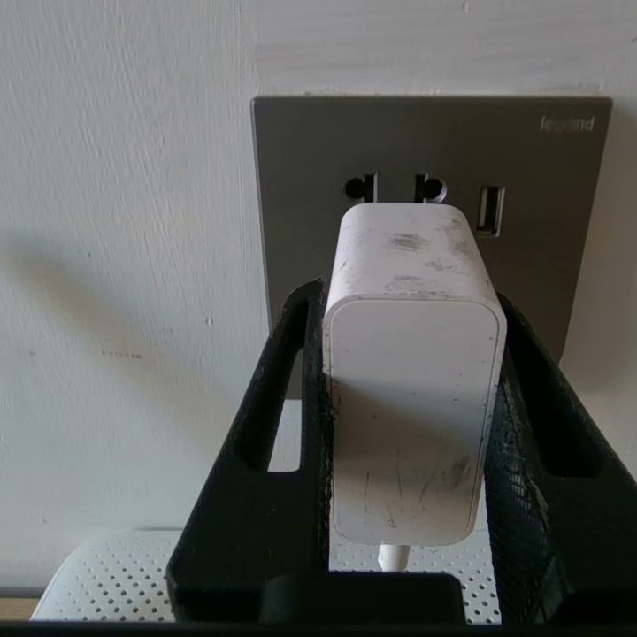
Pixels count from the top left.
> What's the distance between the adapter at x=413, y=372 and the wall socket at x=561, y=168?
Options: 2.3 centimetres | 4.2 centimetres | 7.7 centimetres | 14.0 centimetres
7.7 centimetres
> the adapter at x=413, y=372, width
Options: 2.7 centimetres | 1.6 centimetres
2.7 centimetres
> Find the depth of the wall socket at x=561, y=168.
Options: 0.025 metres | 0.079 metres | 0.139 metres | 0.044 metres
0.139 metres
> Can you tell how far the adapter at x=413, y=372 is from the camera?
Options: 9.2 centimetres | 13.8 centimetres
9.2 centimetres
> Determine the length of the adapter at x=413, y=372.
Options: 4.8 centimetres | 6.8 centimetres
6.8 centimetres
